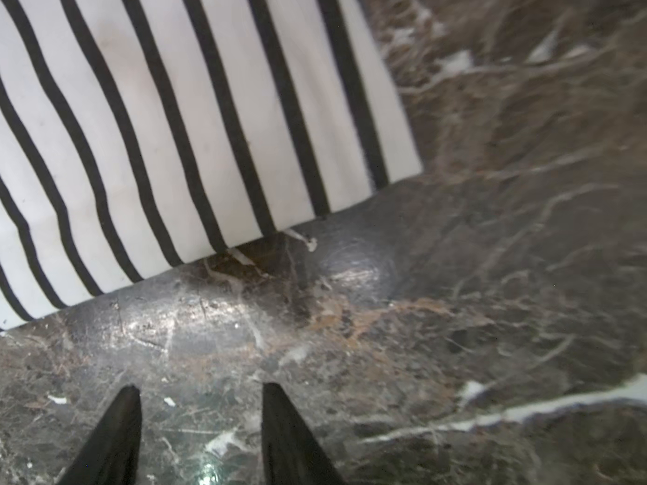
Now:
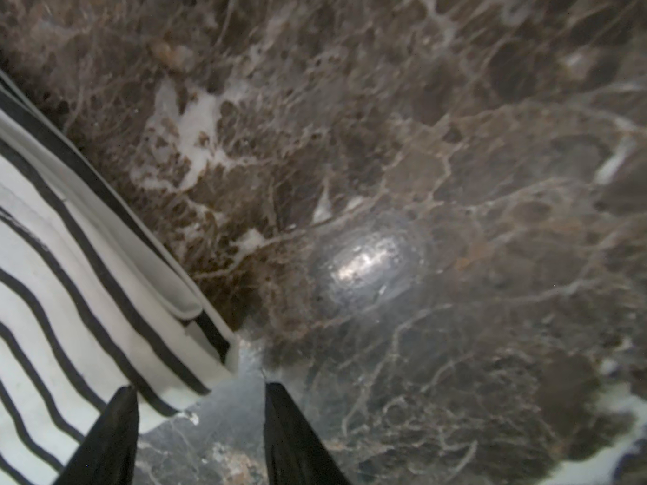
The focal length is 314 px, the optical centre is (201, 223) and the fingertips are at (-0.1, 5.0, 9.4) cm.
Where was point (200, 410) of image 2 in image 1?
[322, 238]
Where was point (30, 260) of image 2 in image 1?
[235, 4]
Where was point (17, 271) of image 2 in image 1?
[211, 16]
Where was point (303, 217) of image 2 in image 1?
[521, 52]
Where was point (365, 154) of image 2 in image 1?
[612, 0]
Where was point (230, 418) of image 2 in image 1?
[348, 255]
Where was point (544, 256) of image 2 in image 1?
out of view
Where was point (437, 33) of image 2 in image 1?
out of view
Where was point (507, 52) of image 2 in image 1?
out of view
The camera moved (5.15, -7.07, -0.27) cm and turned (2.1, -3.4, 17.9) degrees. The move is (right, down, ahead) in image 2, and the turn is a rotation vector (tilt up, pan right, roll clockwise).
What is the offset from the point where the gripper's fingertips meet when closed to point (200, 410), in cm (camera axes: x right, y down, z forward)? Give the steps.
Match in image 1: (322, 238)
Lens distortion: small
Corrected for the turn = (322, 238) rotated by (-2.1, 3.4, -17.9) degrees = (344, 208)
Parallax in y = 208 - 410 = -202 px
Pixels from centre = 208 - 223 = -15 px
Depth = (focal length * move down - pixels from centre * move ahead) / parallax = (314 * (-7.07) - (-15) * (-0.27)) / (-202) = (-2219.98 - 4.05) / (-202) = -2224.03 / (-202) = 11.0 cm
Right of the camera: about 0.0 cm
Down from the camera: about 6.2 cm
Offset = (right, down, depth) - fingertips = (0.0, 6.2, 11.0) - (-0.1, 5.0, 9.4) = (0.1, 1.2, 1.6) cm
Would the fingertips close on that exact spot? maybe
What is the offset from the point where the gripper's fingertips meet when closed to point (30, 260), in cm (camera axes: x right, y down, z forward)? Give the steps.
Match in image 1: (235, 4)
Lens distortion: small
Corrected for the turn = (235, 4) rotated by (-2.1, 3.4, -17.9) degrees = (187, 18)
Parallax in y = 18 - 260 = -242 px
Pixels from centre = 18 - 223 = -205 px
Depth = (focal length * move down - pixels from centre * move ahead) / parallax = (314 * (-7.07) - (-205) * (-0.27)) / (-242) = (-2219.98 - 55.35) / (-242) = -2275.33 / (-242) = 9.4 cm
Right of the camera = (x - centre x) * depth / focal length = (30 - 201) * 9.4 / 314 = -5.1 cm
Down from the camera = (y - centre y) * depth / focal length = (260 - 223) * 9.4 / 314 = 1.1 cm
Offset = (right, down, depth) - fingertips = (-5.1, 1.1, 9.4) - (-0.1, 5.0, 9.4) = (-5.0, -3.9, 0.0) cm
Would the fingertips close on that exact spot? no
